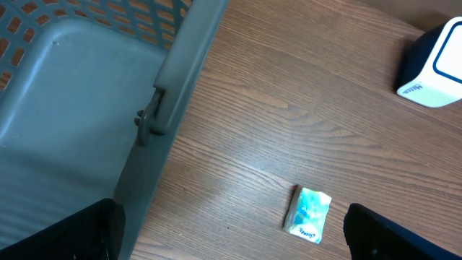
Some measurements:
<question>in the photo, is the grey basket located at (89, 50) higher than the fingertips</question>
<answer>Yes.</answer>
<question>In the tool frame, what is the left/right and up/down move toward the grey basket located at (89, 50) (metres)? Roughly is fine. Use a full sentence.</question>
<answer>Getting the TCP in line with the grey basket takes 0.23 meters left and 0.02 meters up.</answer>
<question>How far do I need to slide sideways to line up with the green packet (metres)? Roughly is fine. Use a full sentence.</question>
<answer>Lining my fingers up with the green packet takes a sideways move of 0.12 meters right.</answer>
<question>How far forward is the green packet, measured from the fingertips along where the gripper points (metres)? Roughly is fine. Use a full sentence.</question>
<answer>To be level with the green packet, the gripper must still advance 0.19 meters.</answer>
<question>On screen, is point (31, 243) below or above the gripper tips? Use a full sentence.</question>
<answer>Point (31, 243) appears below the gripper tips in the picture.</answer>
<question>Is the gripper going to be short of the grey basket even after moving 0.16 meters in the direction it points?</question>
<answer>Yes</answer>
